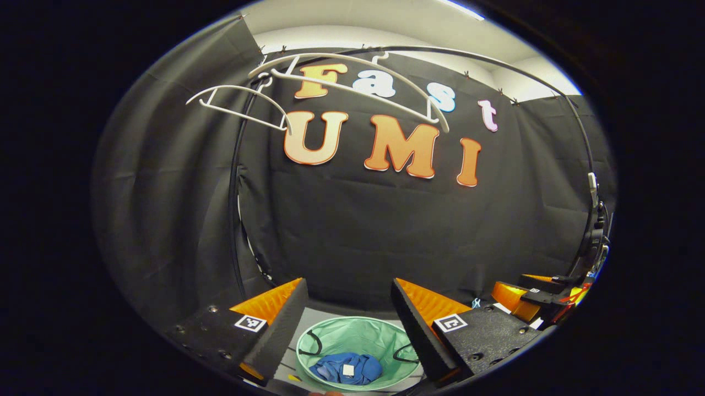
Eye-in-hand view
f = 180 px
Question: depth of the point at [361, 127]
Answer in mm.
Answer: The point at [361, 127] sits about 760 millimeters away.

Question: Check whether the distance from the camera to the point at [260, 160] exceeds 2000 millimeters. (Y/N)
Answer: N

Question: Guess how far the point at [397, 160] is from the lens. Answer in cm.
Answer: Around 77 centimeters.

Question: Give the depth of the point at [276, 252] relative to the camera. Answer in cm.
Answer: The depth is 86 centimeters.

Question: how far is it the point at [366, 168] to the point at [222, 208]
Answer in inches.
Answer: I'd say 28 inches.

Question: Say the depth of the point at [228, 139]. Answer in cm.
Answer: Estimated at 65 centimeters.

